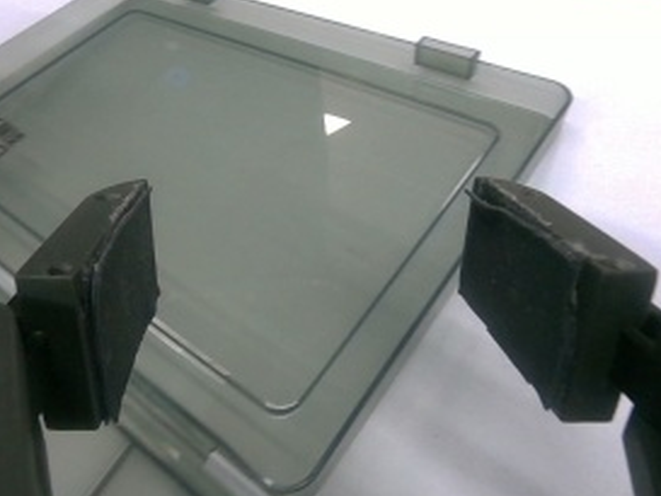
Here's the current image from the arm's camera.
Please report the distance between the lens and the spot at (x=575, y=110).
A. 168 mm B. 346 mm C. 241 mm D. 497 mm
A
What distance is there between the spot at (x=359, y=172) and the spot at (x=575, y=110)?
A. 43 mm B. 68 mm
B
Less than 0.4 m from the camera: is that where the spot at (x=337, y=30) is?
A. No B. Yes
B
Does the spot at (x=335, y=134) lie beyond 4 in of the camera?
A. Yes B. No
A
